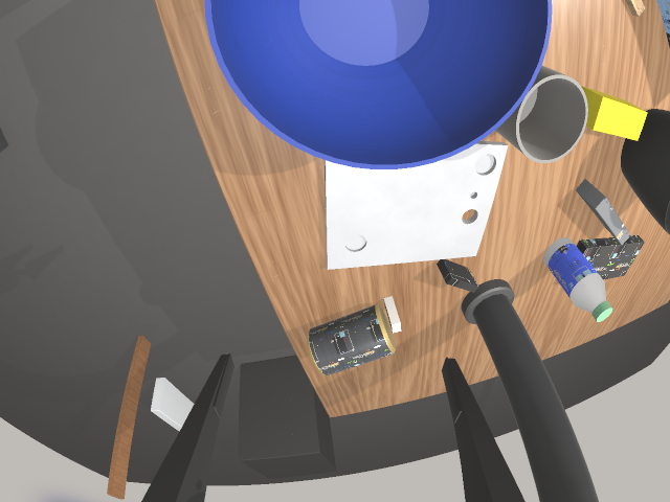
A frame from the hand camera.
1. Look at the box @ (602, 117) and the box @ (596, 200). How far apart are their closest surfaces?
8.3 cm
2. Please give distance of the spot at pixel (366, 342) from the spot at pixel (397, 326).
4.7 cm
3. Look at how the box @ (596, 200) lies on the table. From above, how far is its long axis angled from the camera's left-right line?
32°
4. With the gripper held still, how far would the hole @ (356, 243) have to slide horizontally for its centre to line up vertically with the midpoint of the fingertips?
13.1 cm
